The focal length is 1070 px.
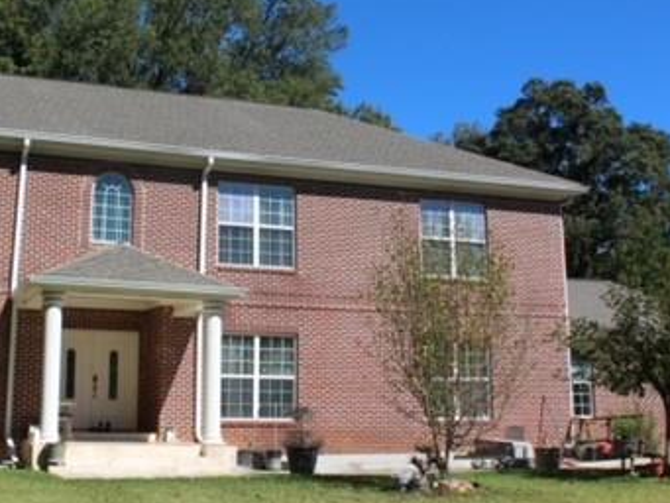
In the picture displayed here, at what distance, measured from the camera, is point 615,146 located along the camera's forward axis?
53738 millimetres

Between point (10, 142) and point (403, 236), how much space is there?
25.7ft

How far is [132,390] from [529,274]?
30.9ft

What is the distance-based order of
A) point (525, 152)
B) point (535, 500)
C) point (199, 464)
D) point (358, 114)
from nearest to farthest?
point (535, 500)
point (199, 464)
point (358, 114)
point (525, 152)

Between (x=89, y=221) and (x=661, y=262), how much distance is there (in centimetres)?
1122

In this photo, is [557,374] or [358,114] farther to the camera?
[358,114]

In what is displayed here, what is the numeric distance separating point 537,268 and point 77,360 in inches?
419

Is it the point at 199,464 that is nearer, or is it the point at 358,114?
the point at 199,464

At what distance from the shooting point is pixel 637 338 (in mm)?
21035

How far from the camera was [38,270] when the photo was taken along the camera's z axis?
20.2 meters

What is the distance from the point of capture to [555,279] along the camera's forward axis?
2525 centimetres

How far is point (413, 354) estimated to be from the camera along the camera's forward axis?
57.1ft

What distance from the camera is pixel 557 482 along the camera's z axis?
62.2 ft

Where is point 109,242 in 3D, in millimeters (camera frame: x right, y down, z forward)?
(-4481, -170, 21035)

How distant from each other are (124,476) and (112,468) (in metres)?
0.43

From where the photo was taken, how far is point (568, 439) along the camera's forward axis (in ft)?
81.4

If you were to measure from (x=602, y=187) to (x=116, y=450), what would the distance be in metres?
39.7

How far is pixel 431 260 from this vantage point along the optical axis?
1812 cm

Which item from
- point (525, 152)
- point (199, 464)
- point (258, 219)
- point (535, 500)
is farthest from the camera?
point (525, 152)

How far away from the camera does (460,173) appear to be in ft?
78.5

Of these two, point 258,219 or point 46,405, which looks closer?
point 46,405

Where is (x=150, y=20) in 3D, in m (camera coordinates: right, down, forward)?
(-7.60, -9.52, 43.35)

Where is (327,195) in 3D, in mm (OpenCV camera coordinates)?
(-174, -1209, 23107)
